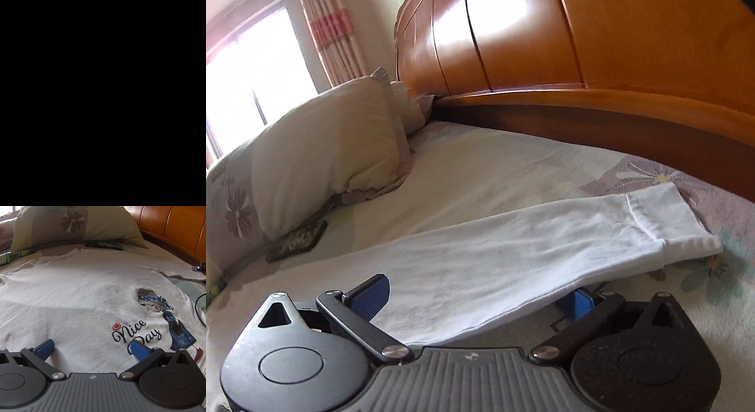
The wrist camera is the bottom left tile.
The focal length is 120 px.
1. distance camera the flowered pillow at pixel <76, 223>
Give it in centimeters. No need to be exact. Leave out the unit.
40
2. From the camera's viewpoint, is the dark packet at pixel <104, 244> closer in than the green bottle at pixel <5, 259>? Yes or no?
no
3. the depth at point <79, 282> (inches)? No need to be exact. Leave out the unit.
9
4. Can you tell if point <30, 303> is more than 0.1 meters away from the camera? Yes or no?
yes
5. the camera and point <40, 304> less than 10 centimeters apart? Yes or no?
no
